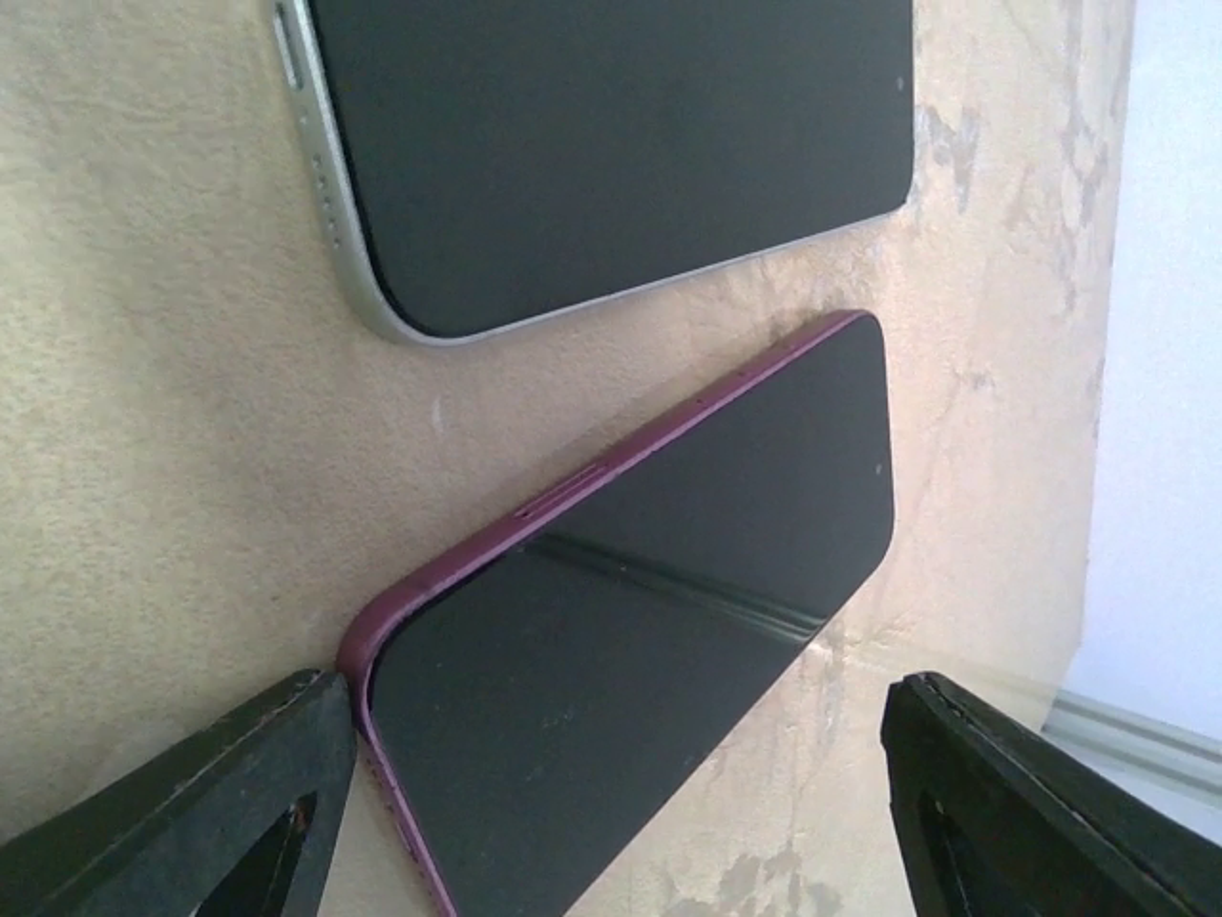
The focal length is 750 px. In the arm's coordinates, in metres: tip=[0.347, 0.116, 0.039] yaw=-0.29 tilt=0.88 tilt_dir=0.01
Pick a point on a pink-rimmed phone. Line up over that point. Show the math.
Pink-rimmed phone: at (548, 677)
Going straight down, the gripper lands at: (500, 657)
Error right in the picture ≈ 0.009 m
Error up in the picture ≈ -0.007 m
Picture right, in the arm's axes = (cos(yaw), sin(yaw)) = (cos(-0.29), sin(-0.29)) = (0.958, -0.286)
Picture up, in the arm's axes = (-sin(yaw), cos(yaw)) = (0.286, 0.958)
Move = error right × picture right + error up × picture up = 0.009 × (0.958, -0.286) + (-0.007) × (0.286, 0.958) = (0.007, -0.009) m
Goal = tip + move = (0.347, 0.116) + (0.007, -0.009) = (0.354, 0.107) m
Length of the move = √(0.007² + (-0.009)²) = 0.011 m
Lined up before moving (within 0.02 m)? 0.011 < 0.02, so yes
